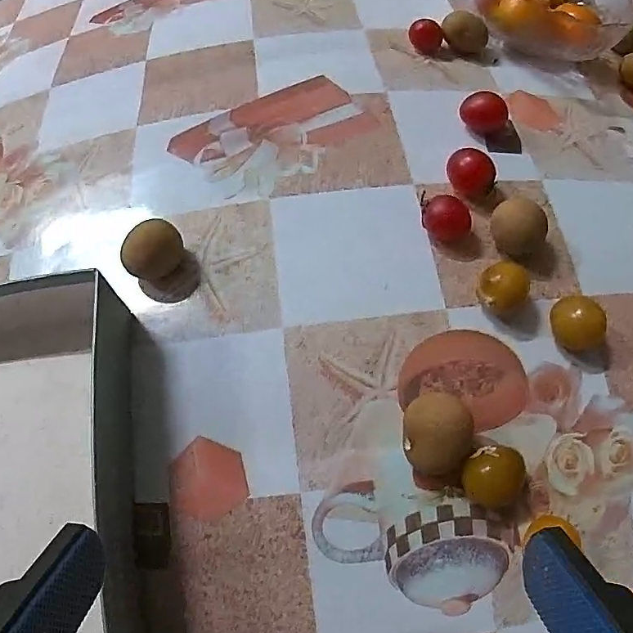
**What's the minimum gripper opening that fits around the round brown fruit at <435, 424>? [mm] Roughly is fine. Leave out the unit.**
24

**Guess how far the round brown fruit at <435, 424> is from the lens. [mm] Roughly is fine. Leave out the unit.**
165

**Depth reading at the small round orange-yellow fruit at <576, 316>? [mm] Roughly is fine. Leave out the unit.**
179

